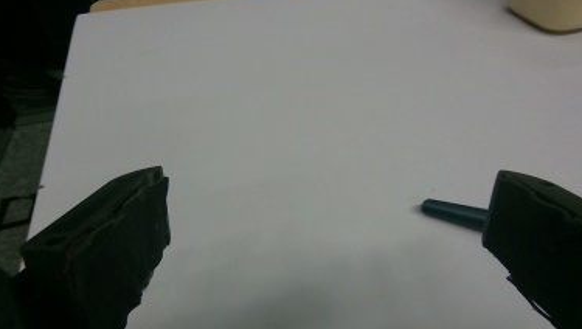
Estimate the camera's range to the dark handle located at (453,211). 18.1 centimeters
Give me the range from the camera to point (329,284). 15.9 centimeters
Determine whether point (522,28) is positioned at a distance of less than 20 centimeters from the camera. Yes or no? no
How far does the dark handle located at (453,211) sit from point (86,44)? 33.3 centimeters
Point (368,179) and point (301,249): which is further from the camera? point (368,179)
Point (199,202) is how far from point (522,28)? 36.7 centimeters
How far is point (86,44) from me, looking through this camera? 30.8 centimeters
Is point (199,202) nearer the camera than point (241,275), or is it the reverse? point (241,275)
